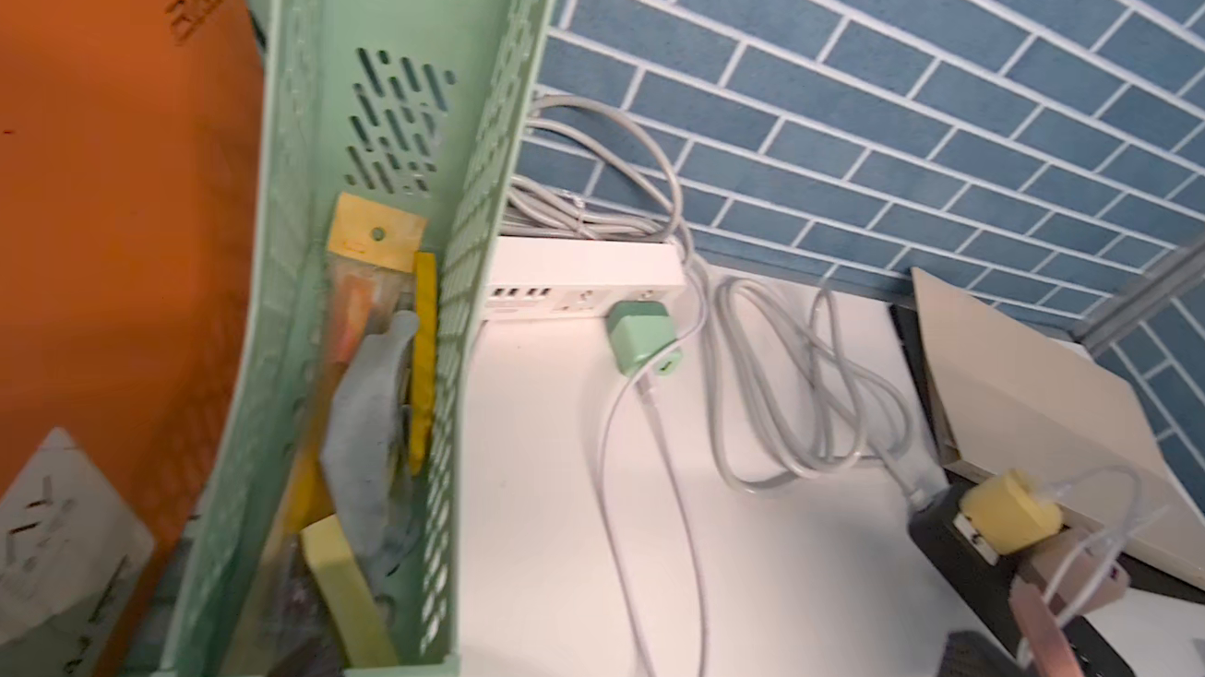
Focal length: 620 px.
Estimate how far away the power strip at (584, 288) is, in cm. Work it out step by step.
Physical size ≈ 5.3 cm
Endpoints: (584, 239), (584, 316)
Size in pixels = 316 - 239 = 77 px
Depth = focal length * physical size / size in pixels = 620 * 5.3 / 77 = 42.7 cm
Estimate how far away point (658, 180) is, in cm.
52.0
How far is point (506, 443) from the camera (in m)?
0.363
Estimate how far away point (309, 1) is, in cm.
25.3
